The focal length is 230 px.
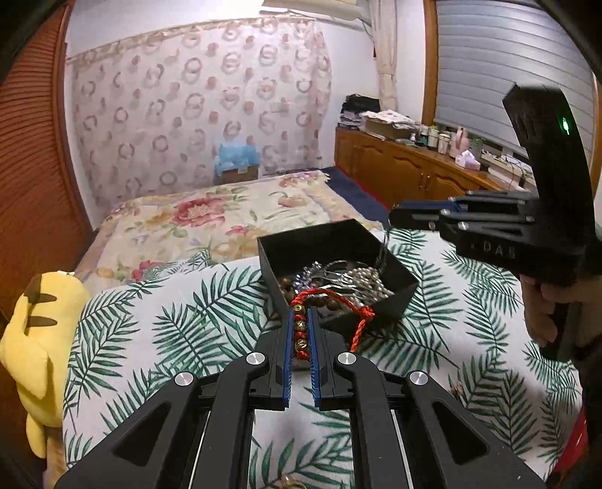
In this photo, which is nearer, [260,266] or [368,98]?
[260,266]

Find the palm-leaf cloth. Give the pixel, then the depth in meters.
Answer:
(188,324), 0.225 meters

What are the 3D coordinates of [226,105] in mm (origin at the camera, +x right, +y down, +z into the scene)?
(-617, -1251, 1562)

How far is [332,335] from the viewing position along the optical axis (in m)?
0.10

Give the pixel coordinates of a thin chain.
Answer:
(384, 252)

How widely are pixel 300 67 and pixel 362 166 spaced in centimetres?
107.7

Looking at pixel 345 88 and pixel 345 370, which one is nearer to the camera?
pixel 345 370

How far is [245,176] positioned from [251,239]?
1.09m

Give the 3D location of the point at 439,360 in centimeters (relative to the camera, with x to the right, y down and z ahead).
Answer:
(14.4, 10.9, 19.1)

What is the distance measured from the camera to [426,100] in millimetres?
1392

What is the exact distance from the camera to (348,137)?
1.92 m

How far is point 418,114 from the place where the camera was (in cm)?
153.4

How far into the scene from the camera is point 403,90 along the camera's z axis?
5.104 feet

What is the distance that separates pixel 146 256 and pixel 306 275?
77.1cm

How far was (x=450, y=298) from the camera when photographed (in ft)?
0.84

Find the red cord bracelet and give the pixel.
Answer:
(301, 333)

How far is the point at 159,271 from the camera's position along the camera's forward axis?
0.66m

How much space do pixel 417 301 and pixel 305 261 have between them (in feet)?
0.49

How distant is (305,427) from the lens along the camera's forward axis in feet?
0.49
